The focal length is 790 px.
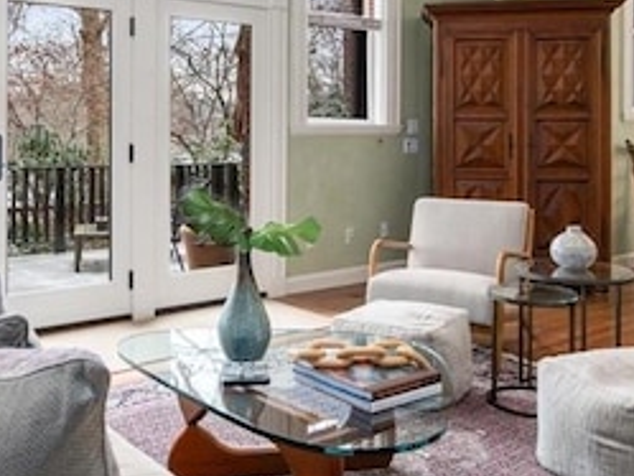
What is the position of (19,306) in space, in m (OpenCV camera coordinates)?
(-1.66, 0.37, 4.37)

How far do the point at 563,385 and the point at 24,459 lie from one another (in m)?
2.11

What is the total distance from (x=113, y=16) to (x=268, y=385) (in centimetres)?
296

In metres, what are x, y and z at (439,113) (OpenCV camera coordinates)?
(0.89, -0.94, 5.92)

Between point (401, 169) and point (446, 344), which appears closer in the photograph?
point (446, 344)

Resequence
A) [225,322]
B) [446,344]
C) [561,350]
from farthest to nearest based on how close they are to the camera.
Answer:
[561,350], [446,344], [225,322]

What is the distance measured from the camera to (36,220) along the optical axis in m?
4.42

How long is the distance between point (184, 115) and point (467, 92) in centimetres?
215

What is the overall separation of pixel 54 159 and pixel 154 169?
2.04 feet

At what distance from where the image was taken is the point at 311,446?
6.35 feet

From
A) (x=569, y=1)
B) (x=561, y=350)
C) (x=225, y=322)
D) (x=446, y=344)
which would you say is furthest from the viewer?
(x=569, y=1)

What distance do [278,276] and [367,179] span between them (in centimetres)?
106

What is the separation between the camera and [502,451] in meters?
2.99

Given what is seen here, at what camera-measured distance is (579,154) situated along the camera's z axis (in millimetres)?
5676

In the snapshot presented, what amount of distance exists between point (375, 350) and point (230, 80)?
3.17 metres

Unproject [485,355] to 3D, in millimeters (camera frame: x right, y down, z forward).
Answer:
(834, 571, 4215)

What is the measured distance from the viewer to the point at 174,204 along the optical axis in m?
4.97

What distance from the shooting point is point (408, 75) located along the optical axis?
20.3ft

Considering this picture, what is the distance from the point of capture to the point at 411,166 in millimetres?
6350

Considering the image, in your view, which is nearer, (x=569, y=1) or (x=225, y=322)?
(x=225, y=322)

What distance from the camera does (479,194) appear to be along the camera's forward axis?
5886 millimetres

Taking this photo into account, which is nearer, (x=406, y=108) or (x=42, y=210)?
(x=42, y=210)

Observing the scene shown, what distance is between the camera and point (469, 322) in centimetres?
369
